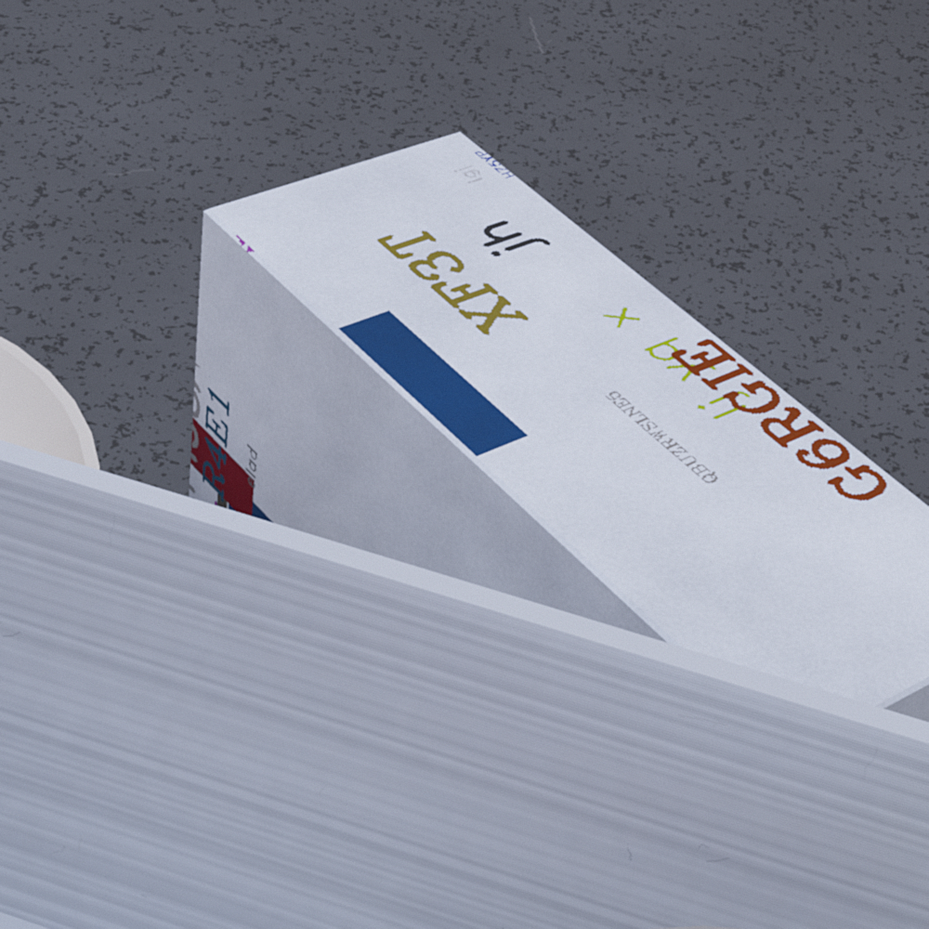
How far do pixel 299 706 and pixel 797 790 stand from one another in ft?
0.280

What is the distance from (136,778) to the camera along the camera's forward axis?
0.415 m

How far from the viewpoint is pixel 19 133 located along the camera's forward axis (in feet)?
2.201

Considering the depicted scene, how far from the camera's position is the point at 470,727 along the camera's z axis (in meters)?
0.380

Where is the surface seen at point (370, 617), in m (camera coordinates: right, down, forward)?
(-0.015, 0.025, 0.372)

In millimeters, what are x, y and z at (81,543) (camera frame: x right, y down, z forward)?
(-64, 13, 383)

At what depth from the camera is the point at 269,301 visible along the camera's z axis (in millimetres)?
461

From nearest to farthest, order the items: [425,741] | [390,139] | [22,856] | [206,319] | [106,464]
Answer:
[425,741] < [22,856] < [206,319] < [106,464] < [390,139]

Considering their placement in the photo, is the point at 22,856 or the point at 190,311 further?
the point at 190,311

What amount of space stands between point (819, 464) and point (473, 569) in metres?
0.068

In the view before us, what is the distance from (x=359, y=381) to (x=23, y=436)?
0.119 meters

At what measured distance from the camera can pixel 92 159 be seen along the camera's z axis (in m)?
0.665

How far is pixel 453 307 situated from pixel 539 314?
17 millimetres

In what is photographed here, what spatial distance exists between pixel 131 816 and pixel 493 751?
0.079 meters

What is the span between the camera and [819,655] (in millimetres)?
389

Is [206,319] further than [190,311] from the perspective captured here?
No

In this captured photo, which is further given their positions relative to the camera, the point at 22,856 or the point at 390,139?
the point at 390,139

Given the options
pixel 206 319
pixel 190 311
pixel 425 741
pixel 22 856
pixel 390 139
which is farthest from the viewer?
pixel 390 139

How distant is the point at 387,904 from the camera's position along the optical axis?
414mm

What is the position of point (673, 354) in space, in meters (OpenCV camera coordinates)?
(0.041, -0.022, 0.451)

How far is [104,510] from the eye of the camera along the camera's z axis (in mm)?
376

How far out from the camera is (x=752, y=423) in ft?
1.432

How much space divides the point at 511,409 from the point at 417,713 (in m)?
0.073
